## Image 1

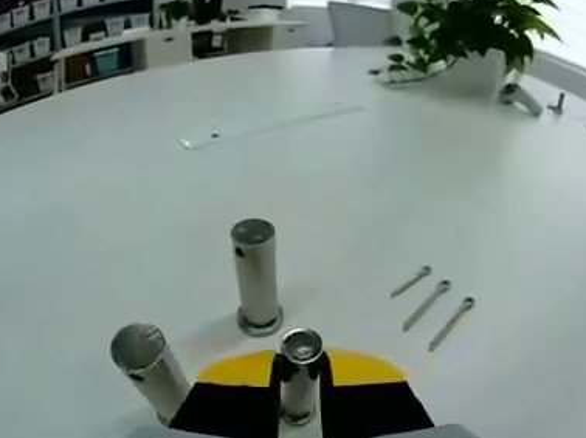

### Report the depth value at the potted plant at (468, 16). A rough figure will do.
22 in

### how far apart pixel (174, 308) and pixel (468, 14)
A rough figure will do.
32 in

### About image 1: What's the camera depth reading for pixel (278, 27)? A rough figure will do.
108 in

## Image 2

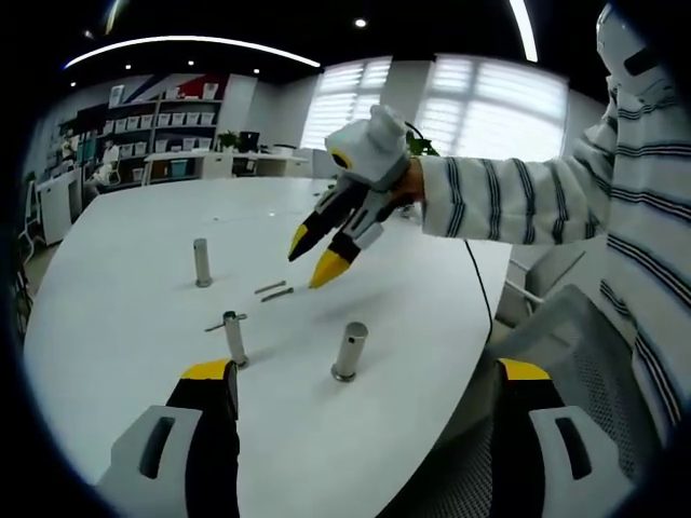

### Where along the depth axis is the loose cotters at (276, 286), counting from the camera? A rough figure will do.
12 in

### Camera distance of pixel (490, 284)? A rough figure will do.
21 in

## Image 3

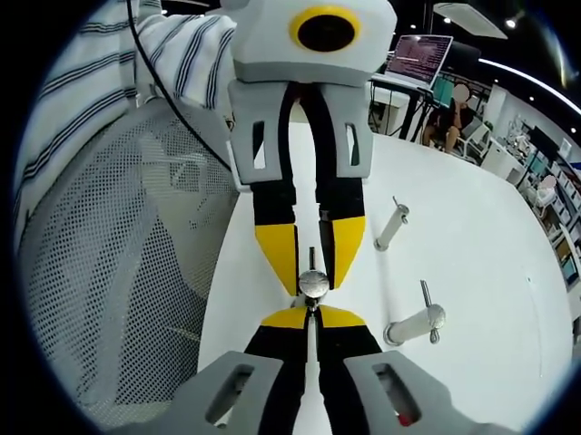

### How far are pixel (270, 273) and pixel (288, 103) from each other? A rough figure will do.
6 in

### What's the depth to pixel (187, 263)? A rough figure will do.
7 in

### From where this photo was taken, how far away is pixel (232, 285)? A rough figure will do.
7 in

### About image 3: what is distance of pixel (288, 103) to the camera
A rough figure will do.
4 in

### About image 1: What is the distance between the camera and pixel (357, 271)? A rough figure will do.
8 in

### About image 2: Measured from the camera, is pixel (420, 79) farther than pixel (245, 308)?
yes

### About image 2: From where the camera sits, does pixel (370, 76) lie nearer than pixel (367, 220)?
no

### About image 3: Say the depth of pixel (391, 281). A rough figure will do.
7 in

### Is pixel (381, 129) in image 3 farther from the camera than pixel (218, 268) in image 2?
yes

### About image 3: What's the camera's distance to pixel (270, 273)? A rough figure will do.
7 in

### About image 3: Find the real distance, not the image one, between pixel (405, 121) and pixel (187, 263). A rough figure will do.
34 in

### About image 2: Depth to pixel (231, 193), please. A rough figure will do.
27 in

